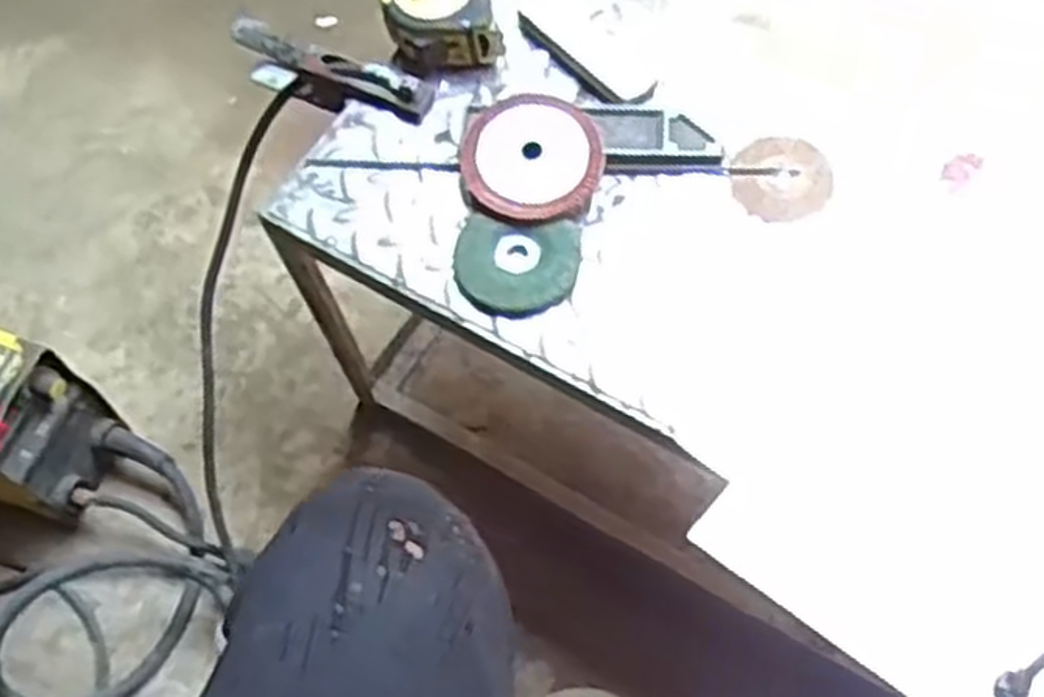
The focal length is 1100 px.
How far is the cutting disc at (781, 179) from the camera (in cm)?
77.5
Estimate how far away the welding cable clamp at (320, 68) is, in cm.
81.7
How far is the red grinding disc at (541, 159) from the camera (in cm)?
75.9
